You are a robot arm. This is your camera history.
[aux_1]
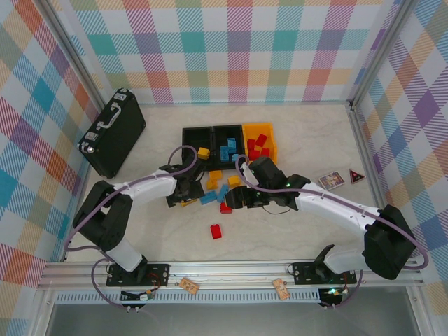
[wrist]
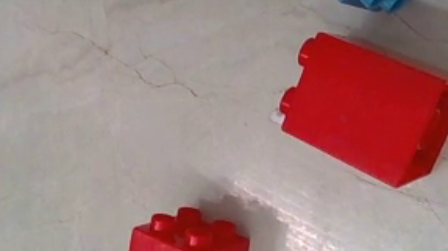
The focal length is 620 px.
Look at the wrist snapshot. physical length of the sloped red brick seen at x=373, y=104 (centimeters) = 4.7
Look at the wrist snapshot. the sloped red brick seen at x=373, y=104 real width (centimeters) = 3.2
